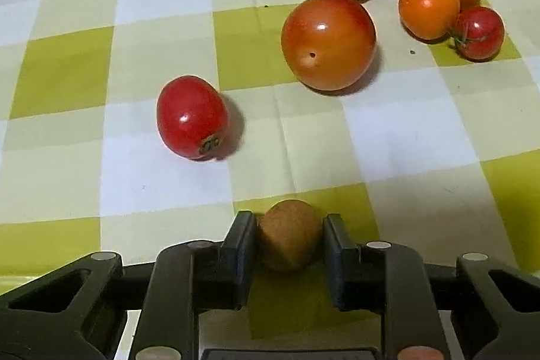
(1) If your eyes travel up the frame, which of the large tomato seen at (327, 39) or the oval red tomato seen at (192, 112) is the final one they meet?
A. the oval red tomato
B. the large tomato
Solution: B
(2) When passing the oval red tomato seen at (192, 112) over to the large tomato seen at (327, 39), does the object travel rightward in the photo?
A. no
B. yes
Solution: B
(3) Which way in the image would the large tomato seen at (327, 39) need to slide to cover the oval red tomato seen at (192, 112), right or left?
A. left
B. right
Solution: A
